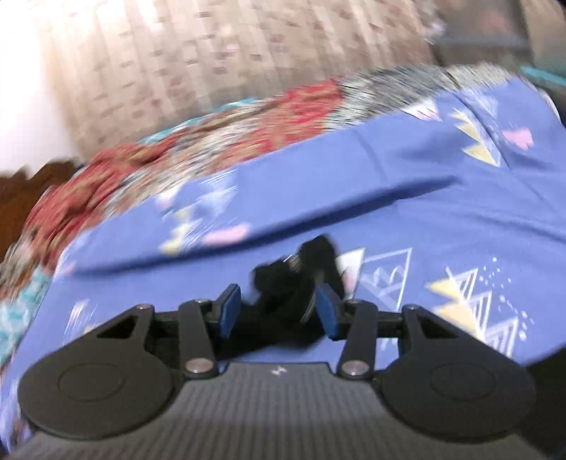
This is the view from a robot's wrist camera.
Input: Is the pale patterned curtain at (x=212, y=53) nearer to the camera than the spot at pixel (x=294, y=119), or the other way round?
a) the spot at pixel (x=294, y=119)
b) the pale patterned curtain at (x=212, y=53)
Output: a
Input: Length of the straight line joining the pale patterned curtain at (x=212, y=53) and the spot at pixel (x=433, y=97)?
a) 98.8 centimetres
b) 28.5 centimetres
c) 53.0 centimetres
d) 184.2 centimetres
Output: a
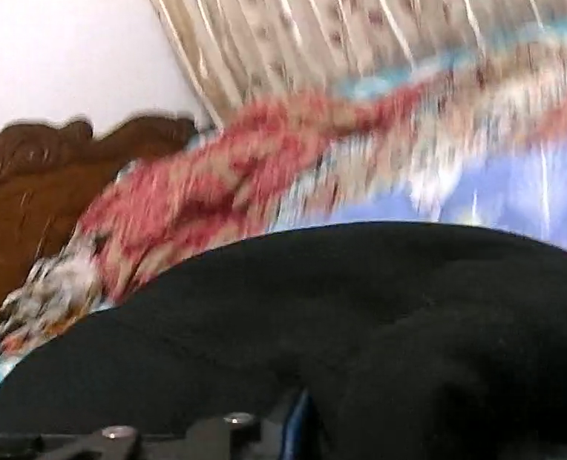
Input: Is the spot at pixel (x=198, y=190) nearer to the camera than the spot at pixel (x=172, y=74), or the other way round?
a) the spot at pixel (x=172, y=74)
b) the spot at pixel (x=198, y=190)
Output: b
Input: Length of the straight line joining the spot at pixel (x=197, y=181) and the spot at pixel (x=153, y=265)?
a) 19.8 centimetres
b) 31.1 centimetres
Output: a
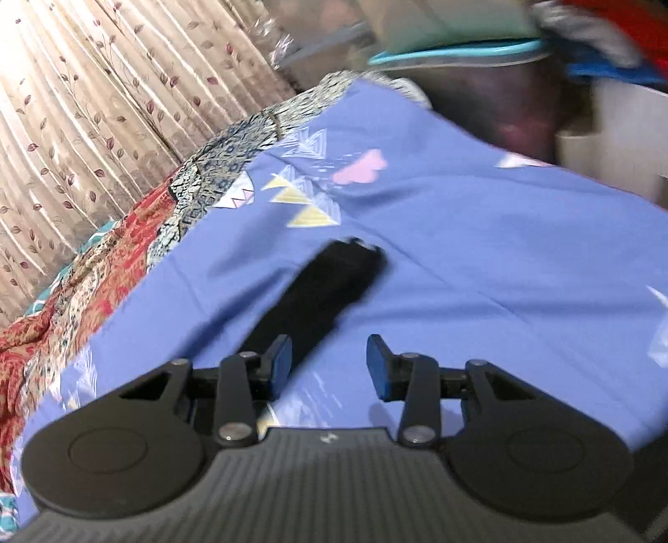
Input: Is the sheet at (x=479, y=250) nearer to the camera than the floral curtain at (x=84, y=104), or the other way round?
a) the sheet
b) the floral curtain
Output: a
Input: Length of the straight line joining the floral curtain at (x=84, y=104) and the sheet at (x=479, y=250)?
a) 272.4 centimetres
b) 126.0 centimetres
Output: b
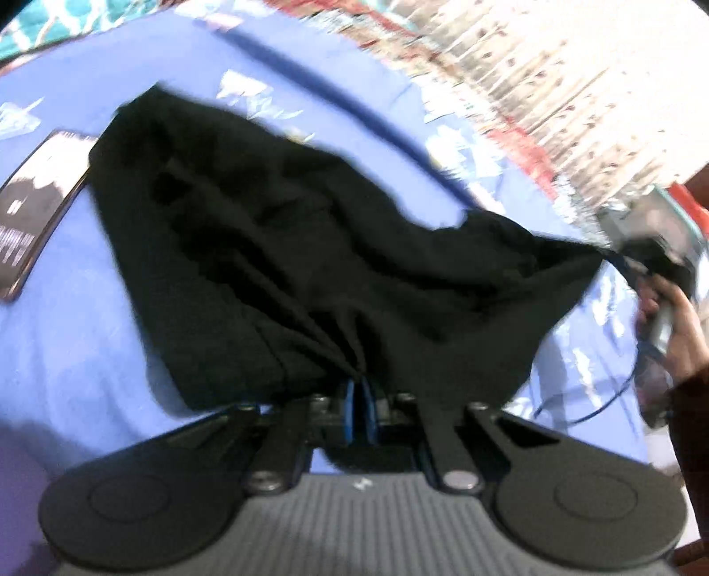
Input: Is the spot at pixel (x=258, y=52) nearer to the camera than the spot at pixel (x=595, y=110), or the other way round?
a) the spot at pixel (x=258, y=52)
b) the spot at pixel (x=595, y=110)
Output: a
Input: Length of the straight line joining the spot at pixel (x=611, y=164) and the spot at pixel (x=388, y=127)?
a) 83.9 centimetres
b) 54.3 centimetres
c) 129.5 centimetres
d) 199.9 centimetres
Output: c
